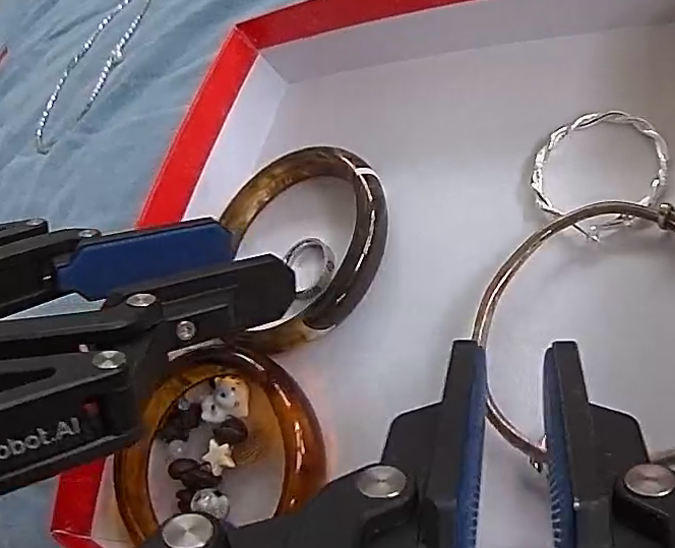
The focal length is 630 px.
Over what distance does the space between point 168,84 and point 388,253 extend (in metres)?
0.200

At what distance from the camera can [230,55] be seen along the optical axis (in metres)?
0.238

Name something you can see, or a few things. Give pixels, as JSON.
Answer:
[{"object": "thin silver chain necklace", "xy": [93, 72]}, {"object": "twisted silver bracelet", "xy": [601, 167]}, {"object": "thin silver bangle", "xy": [619, 328]}]

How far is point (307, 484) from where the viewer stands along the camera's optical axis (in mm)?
164

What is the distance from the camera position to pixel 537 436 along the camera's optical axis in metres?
0.140

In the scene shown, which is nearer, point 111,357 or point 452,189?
point 111,357

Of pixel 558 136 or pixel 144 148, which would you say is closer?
pixel 558 136

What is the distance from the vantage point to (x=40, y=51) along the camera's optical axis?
0.524 metres

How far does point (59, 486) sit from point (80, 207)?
0.169 m

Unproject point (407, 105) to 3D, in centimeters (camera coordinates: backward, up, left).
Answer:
(-21.3, 5.9, -2.3)

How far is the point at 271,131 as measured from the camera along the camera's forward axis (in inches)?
9.98

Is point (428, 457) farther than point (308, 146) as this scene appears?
No

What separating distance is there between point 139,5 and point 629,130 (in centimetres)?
39.7

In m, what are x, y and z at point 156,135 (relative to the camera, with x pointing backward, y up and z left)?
(-0.305, 0.066, 0.095)

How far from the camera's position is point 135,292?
0.155m

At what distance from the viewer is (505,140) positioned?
0.599ft

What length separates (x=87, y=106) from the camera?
0.379 metres

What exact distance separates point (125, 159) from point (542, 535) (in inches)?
10.48
